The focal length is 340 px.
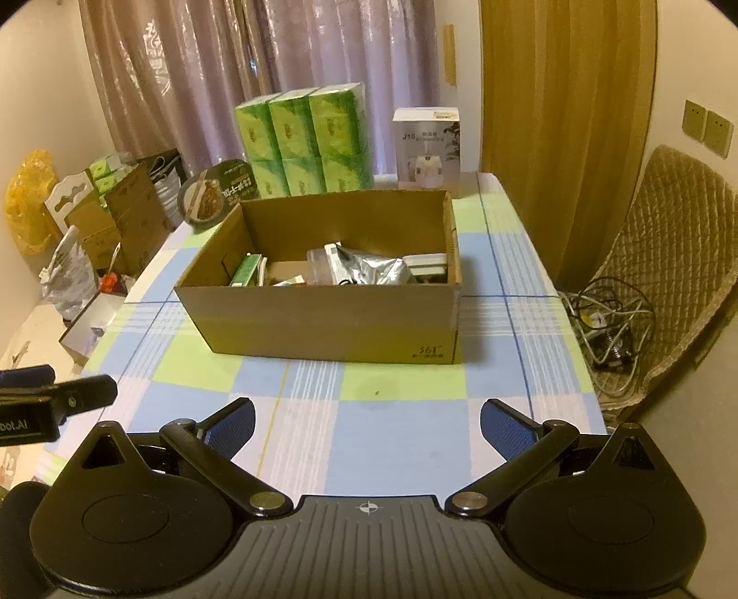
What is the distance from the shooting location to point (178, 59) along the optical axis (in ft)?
3.582

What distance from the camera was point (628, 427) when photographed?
0.068 metres

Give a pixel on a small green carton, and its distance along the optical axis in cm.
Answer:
(247,272), 48.4 cm

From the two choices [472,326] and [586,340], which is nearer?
[472,326]

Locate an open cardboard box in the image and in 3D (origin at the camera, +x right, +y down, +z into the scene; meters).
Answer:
(323, 323), at (-0.044, 0.008, 0.364)

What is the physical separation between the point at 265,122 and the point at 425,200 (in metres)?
0.363

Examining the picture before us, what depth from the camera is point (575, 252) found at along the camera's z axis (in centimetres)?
91.9

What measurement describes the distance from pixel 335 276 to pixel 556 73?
2.357 ft

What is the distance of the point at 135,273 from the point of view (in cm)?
111.3

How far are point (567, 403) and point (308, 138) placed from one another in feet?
1.981

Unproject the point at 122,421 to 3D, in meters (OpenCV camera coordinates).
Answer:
(-0.344, 0.150, 0.377)

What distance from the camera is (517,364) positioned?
1.277ft

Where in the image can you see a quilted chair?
[678, 249]

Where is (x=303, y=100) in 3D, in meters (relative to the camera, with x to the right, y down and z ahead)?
(-0.111, -0.386, 0.518)

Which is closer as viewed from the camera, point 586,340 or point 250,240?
point 250,240

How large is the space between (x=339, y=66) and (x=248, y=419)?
1581 mm

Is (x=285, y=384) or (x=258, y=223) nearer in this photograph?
(x=285, y=384)

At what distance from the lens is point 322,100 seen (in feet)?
1.686

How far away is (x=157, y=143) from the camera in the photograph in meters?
1.406

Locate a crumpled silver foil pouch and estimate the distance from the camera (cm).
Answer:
(374,270), 46.0 cm

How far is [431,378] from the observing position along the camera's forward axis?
39.2 cm
